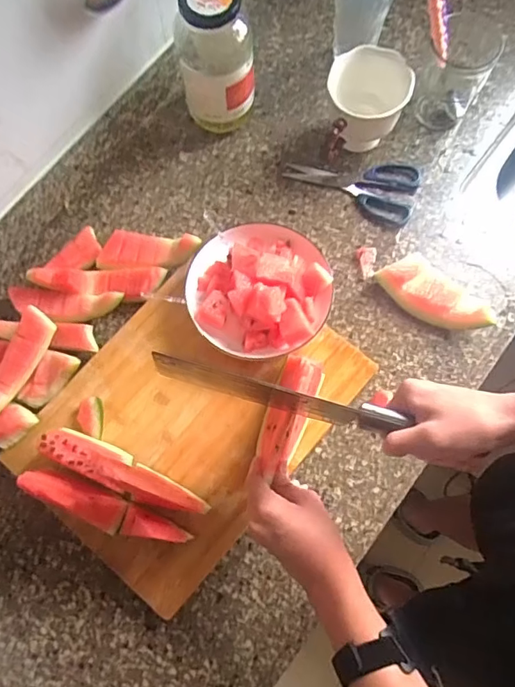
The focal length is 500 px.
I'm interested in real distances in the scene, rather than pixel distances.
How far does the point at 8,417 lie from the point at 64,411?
6.1cm

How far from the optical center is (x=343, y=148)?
73.8cm

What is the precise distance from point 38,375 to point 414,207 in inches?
20.96

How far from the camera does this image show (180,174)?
72.7 centimetres

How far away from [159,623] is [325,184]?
59.5cm

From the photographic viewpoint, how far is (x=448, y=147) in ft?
2.452

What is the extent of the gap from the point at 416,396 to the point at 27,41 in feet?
1.766

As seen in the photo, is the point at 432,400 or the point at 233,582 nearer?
the point at 432,400

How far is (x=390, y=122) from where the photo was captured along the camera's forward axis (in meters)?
0.679

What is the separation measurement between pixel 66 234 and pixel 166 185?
0.150 metres

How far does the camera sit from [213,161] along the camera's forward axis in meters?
0.733

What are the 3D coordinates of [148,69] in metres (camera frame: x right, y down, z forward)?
(-0.144, -0.353, 0.709)

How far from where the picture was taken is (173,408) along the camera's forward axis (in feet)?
1.944

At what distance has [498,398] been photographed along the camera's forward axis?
0.408 metres

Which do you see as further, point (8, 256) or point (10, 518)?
point (8, 256)

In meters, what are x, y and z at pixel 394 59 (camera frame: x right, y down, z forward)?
(0.169, -0.347, 0.675)

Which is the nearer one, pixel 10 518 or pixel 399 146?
pixel 10 518

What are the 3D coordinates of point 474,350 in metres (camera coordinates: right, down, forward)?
(0.271, 0.013, 0.634)

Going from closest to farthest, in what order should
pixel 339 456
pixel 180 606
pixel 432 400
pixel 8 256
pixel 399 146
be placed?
pixel 432 400, pixel 180 606, pixel 339 456, pixel 8 256, pixel 399 146

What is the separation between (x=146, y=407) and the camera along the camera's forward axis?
59.1cm

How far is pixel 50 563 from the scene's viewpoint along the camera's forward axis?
54.8cm

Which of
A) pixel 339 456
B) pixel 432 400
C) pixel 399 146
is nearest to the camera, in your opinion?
pixel 432 400

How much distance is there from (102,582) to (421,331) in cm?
48.8
